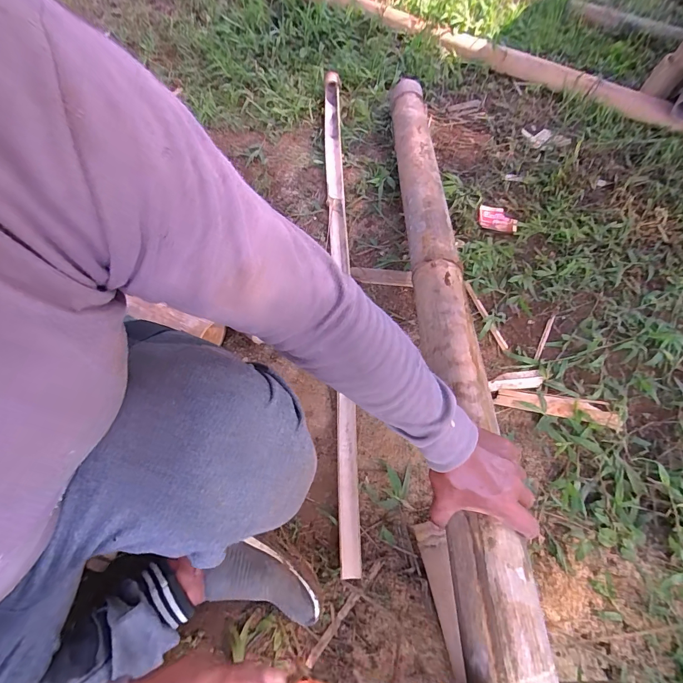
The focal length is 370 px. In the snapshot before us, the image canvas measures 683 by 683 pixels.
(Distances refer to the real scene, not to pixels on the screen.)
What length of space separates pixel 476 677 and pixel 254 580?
10.77 inches

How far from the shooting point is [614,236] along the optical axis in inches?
33.07

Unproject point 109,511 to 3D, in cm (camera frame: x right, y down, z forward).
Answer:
(-16.8, 12.3, 26.5)

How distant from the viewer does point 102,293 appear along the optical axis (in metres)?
0.198

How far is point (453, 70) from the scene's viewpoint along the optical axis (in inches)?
44.24

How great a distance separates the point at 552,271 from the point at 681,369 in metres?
0.291

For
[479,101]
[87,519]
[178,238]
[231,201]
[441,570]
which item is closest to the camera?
[178,238]

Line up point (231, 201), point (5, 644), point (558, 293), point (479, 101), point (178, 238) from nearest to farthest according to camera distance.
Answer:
1. point (178, 238)
2. point (231, 201)
3. point (5, 644)
4. point (558, 293)
5. point (479, 101)

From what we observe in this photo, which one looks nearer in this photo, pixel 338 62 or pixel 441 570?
pixel 441 570

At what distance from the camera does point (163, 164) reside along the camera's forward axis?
0.174 metres

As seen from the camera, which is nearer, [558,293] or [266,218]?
[266,218]

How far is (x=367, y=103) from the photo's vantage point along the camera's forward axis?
1.093 metres

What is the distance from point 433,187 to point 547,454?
55.9cm

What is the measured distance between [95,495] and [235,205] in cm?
23.3

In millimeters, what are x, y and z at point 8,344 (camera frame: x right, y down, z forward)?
(-145, 1, 160)

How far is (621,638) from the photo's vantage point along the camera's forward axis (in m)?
0.524

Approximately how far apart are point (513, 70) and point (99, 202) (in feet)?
4.839

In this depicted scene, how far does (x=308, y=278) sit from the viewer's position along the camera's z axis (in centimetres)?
28.2

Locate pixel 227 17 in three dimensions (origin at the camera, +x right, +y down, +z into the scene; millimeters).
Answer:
(-406, -1155, 1311)

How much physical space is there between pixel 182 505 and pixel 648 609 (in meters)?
0.699

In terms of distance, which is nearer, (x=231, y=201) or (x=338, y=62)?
(x=231, y=201)

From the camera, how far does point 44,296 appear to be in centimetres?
16.4

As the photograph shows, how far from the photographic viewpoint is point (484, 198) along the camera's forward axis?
2.960 ft
